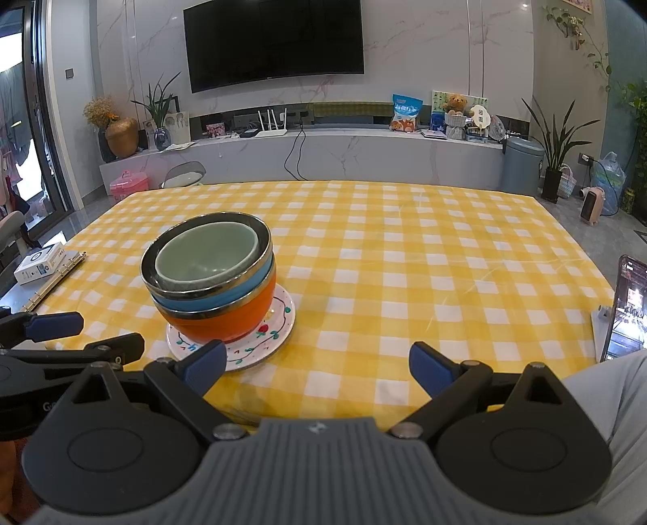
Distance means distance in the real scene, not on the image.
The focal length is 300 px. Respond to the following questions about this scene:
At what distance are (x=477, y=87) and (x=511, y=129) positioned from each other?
0.355 meters

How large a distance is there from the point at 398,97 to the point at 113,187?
2064 millimetres

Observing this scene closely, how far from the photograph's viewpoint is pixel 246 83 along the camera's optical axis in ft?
5.517

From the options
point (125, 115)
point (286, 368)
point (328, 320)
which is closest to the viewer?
point (286, 368)

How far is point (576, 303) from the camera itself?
0.967 ft

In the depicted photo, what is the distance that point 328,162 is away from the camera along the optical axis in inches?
66.45

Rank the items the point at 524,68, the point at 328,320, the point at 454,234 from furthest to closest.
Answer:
the point at 524,68 → the point at 454,234 → the point at 328,320

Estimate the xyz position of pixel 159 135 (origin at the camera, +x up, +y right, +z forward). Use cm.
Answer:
(98.3, -113.8, 177.8)

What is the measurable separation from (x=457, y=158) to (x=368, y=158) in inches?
20.56

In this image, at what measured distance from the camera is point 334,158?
167.0cm

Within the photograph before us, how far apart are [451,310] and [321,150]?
1537mm

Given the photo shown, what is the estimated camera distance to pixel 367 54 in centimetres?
145.7

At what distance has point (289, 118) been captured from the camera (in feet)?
5.779

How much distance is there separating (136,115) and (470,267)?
2.597 metres

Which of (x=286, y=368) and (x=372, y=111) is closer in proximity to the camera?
(x=286, y=368)

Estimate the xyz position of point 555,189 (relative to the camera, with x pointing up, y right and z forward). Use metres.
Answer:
(0.526, 1.493, 1.422)

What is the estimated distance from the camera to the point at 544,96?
129.1cm

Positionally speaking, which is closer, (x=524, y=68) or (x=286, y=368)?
(x=286, y=368)

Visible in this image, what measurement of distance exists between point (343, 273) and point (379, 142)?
142.8 centimetres

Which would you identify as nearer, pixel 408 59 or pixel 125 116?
pixel 408 59

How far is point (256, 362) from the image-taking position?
10.41 inches

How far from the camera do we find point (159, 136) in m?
1.782

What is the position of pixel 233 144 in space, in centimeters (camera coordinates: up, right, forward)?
(80.1, -53.4, 171.5)
